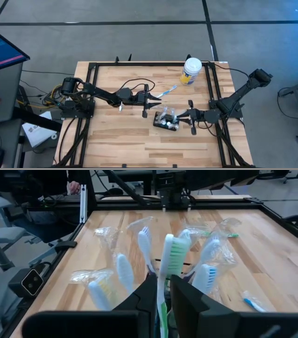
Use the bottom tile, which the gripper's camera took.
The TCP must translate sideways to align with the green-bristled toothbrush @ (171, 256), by 0.007 m to the right.
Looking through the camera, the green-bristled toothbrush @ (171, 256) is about 0.115 m away.
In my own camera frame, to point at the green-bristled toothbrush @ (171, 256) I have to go up.
